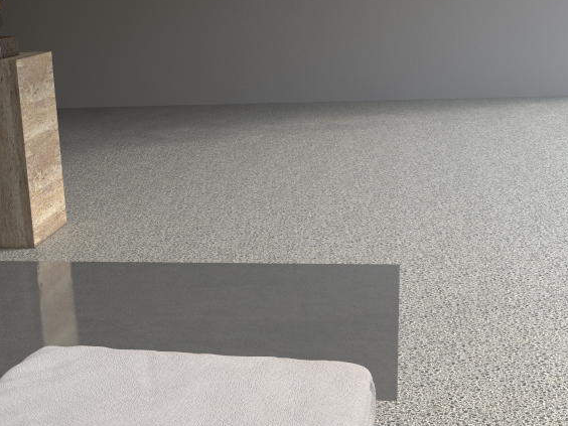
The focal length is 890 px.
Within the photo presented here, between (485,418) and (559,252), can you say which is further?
(559,252)

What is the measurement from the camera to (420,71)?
20.9 feet

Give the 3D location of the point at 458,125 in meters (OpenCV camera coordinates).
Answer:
(1.04, -0.52, 5.36)

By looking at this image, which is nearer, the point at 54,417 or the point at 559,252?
the point at 54,417

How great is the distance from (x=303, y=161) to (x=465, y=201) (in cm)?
110

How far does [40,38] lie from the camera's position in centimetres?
668

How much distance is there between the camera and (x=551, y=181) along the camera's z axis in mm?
3944

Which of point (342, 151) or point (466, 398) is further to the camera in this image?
point (342, 151)

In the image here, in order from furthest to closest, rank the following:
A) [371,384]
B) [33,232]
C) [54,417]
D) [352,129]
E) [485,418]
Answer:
[352,129] → [33,232] → [485,418] → [371,384] → [54,417]

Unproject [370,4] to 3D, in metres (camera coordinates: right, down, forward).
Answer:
(0.61, -1.48, 6.30)

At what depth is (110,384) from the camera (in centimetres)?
75

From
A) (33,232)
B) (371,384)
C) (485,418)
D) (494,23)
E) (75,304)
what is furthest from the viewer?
(494,23)

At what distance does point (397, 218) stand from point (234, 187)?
2.92ft

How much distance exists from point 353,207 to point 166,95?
3.35 m

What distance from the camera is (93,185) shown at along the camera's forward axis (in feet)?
13.8

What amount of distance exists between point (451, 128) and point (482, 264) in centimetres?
246

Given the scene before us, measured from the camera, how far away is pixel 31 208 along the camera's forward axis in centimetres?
325

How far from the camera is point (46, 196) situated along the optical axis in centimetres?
338

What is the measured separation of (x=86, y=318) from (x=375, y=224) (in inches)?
49.7

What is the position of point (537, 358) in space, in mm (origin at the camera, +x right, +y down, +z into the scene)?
(617, 352, 2249)

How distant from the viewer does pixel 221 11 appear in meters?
6.45

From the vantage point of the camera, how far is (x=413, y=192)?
3851 millimetres

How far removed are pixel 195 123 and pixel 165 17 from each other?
3.71 feet
